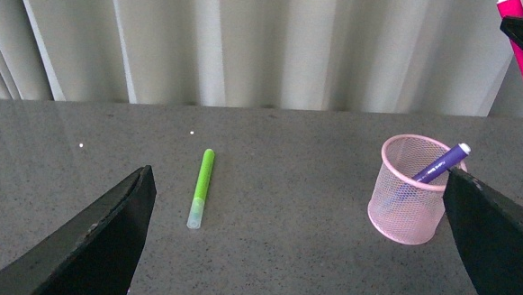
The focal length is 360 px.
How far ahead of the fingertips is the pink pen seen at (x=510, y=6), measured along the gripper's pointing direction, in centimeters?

Roughly 18.7 cm

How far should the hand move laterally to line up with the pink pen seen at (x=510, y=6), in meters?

Right by 0.174 m

